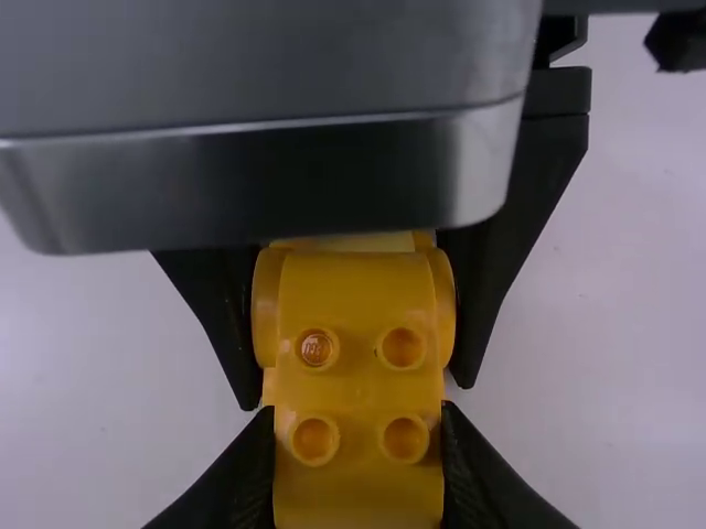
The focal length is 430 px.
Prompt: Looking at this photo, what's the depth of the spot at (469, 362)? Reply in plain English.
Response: I'd estimate 0.124 m.

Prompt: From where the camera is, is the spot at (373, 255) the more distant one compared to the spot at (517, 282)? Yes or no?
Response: No

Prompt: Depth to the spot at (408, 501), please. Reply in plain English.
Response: 0.082 m, roughly.

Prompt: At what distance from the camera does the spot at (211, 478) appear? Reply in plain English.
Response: Its depth is about 0.063 m.

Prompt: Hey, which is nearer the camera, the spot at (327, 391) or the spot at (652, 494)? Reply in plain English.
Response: It looks like the spot at (327, 391) is nearer.

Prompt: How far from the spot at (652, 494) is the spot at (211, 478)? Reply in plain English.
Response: They're about 0.136 m apart.

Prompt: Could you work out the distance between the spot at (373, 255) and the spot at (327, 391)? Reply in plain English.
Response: They're about 0.033 m apart.

